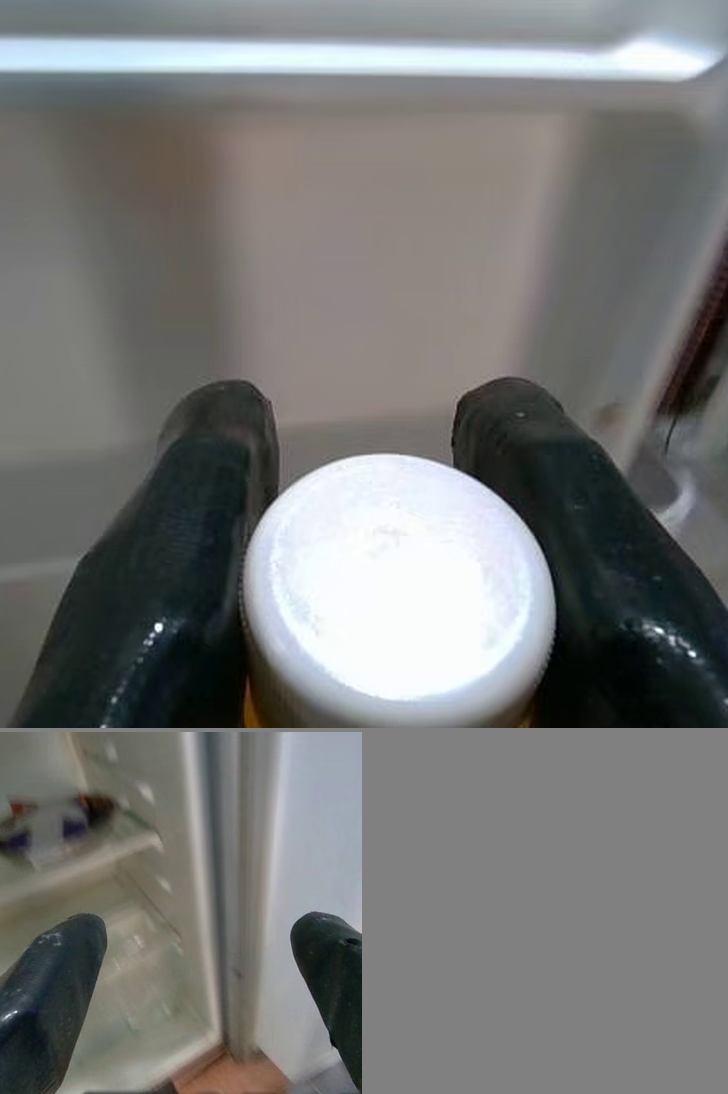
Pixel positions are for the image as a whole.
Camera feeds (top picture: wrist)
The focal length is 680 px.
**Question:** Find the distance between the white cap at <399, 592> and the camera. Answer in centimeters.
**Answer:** around 6.1 centimeters

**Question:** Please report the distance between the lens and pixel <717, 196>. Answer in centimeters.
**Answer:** around 26.5 centimeters

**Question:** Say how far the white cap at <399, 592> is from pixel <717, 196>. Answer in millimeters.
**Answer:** around 256 millimeters

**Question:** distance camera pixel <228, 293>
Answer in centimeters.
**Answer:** around 28.1 centimeters

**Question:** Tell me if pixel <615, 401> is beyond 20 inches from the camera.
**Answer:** no

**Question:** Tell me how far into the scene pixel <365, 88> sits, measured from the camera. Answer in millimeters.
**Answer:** around 211 millimeters

